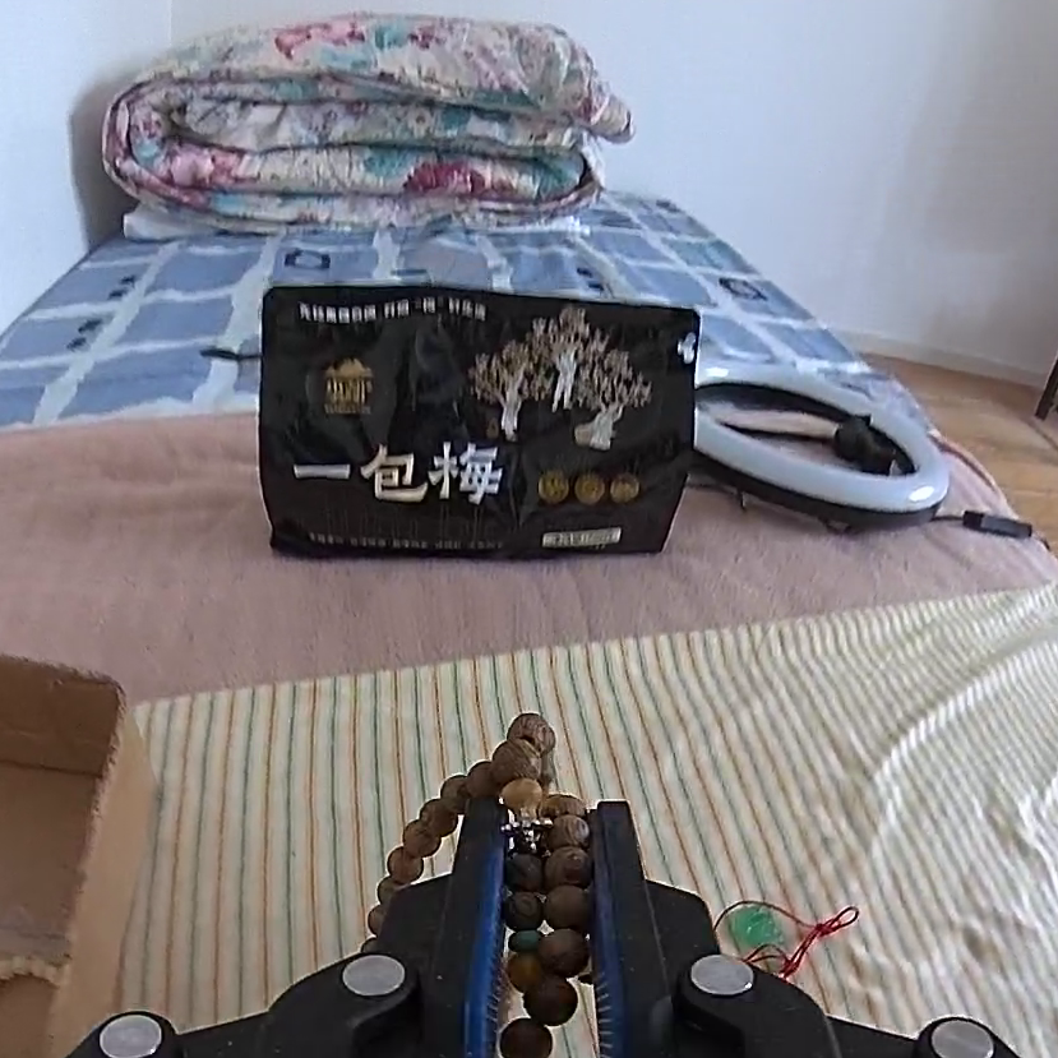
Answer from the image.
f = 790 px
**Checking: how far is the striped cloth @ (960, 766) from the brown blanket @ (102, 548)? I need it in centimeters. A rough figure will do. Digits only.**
50

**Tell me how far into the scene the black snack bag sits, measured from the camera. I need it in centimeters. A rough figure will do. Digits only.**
40

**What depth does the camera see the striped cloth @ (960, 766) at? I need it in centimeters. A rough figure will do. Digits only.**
37

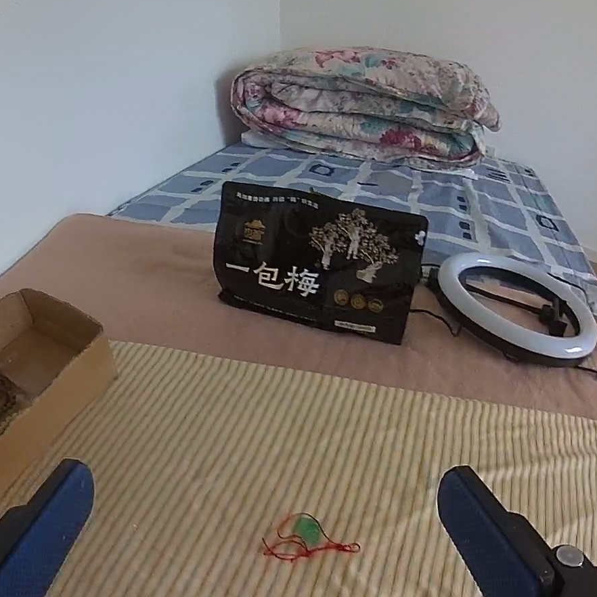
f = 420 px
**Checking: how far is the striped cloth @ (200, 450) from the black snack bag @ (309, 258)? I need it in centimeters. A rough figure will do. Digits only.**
24

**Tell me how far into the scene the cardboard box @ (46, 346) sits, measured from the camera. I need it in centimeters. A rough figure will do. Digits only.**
45

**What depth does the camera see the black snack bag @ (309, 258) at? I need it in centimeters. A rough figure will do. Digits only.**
45

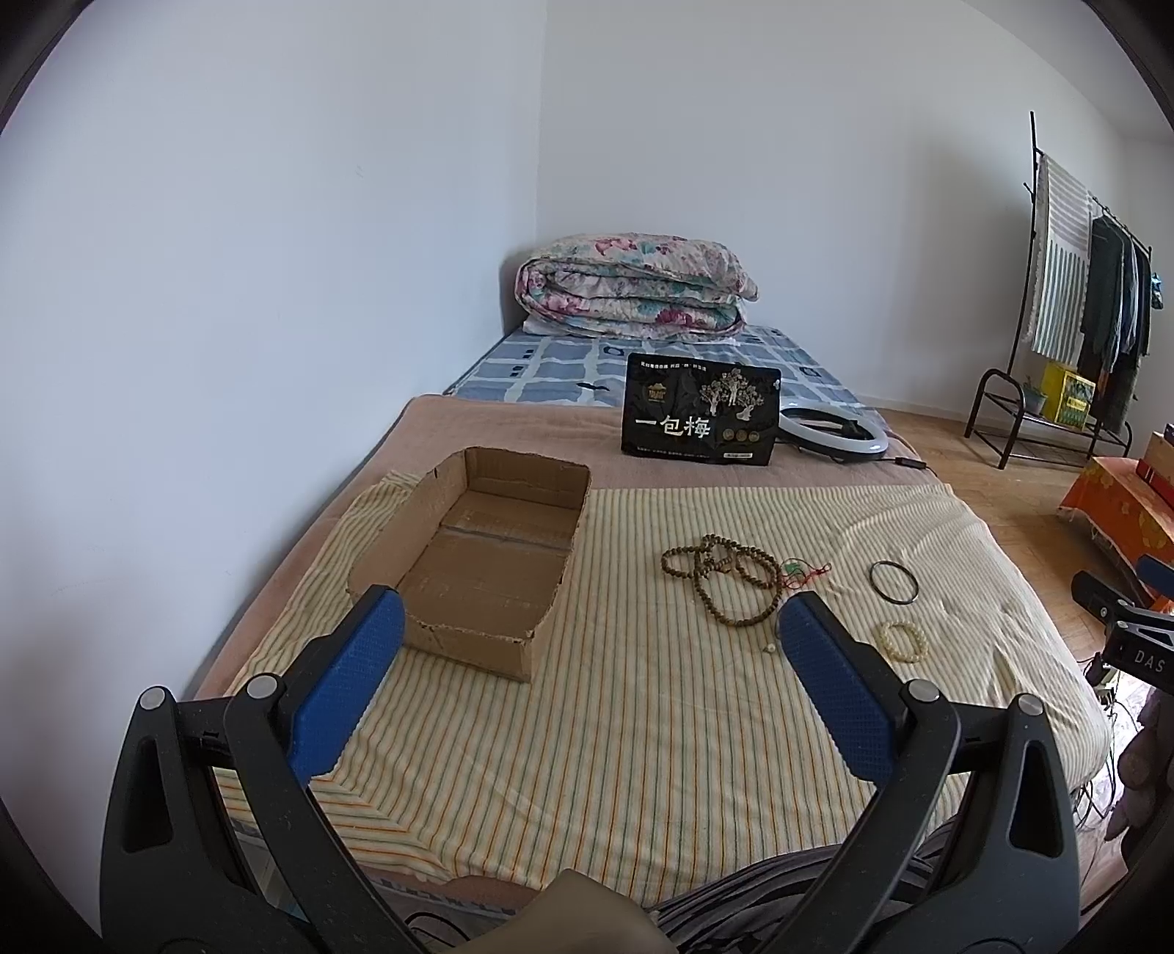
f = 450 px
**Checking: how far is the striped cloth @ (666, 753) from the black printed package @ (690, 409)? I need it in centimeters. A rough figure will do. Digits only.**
48

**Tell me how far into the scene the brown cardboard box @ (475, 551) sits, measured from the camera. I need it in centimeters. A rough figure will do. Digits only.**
46

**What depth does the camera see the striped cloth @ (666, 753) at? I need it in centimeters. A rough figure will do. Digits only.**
28

